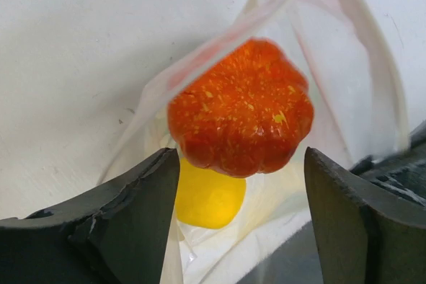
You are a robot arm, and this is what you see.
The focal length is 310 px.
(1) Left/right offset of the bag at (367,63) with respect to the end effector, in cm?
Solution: The arm's lateral step to align the jaws with the bag at (367,63) is 17.1 centimetres right.
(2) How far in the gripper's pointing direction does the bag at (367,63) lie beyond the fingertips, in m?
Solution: Looking down the gripper's axis, the fingertips are behind the bag at (367,63) by 0.242 metres.
